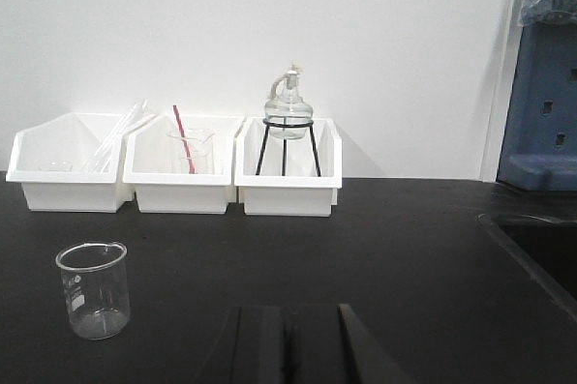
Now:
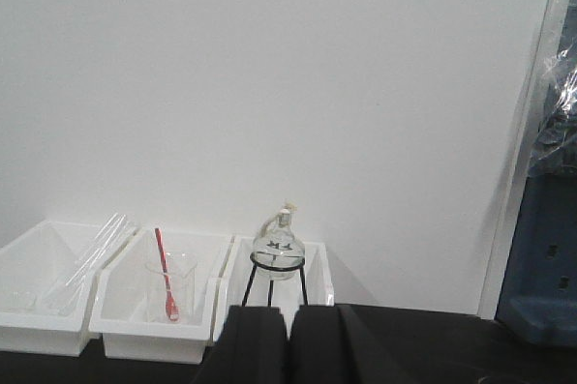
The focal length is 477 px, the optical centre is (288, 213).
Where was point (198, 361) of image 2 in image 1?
[222, 210]
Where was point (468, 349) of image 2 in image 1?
[469, 200]
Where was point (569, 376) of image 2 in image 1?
[565, 211]
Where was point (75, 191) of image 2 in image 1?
[95, 81]
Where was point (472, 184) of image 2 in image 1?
[469, 47]
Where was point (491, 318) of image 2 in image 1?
[493, 181]
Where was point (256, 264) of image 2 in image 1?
[268, 125]
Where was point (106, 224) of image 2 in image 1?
[126, 113]
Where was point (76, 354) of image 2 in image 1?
[114, 210]
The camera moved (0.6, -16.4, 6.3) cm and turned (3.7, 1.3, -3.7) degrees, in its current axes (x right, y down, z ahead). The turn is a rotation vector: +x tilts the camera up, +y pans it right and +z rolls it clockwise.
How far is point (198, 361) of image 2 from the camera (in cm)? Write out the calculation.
Match in image 1: (222, 210)
Lens distortion: small
Without the rotation = (222, 210) rotated by (-3.7, -1.3, 3.7) degrees = (210, 236)
Parallax in y = 236 - 361 = -125 px
Pixels from centre = 236 - 213 = 23 px
Depth = (focal length * move down - pixels from centre * move ahead) / parallax = (477 * (-16.4) - 23 * 6.3) / (-125) = (-7822.8 - 144.9) / (-125) = -7967.7 / (-125) = 63.7 cm
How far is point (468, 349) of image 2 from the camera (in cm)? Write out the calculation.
Match in image 1: (469, 200)
Lens distortion: small
Without the rotation = (469, 200) rotated by (-3.7, -1.3, 3.7) degrees = (456, 242)
Parallax in y = 242 - 349 = -107 px
Pixels from centre = 242 - 213 = 29 px
Depth = (focal length * move down - pixels from centre * move ahead) / parallax = (477 * (-16.4) - 29 * 6.3) / (-107) = (-7822.8 - 182.7) / (-107) = -8005.5 / (-107) = 74.8 cm
